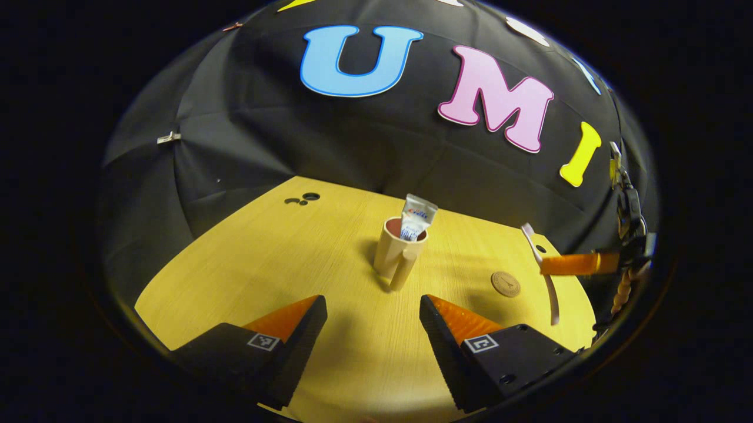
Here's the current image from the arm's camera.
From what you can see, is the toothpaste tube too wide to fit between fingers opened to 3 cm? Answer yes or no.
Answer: yes
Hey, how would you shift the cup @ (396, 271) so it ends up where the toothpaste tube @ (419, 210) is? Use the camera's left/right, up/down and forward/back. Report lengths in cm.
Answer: right: 3.4 cm / up: 9.6 cm / forward: 1.1 cm
